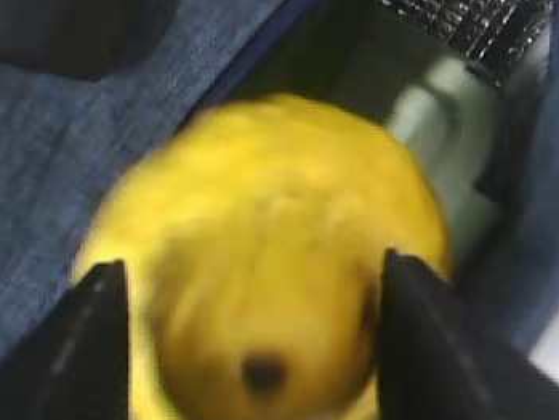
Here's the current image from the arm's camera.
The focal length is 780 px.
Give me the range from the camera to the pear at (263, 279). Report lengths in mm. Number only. 115
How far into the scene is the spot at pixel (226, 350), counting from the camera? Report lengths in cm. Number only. 11.3
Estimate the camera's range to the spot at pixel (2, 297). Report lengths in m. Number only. 0.175
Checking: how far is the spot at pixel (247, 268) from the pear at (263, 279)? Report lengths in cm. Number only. 0.3
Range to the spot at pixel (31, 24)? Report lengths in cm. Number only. 14.3
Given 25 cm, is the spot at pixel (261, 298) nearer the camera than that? Yes.
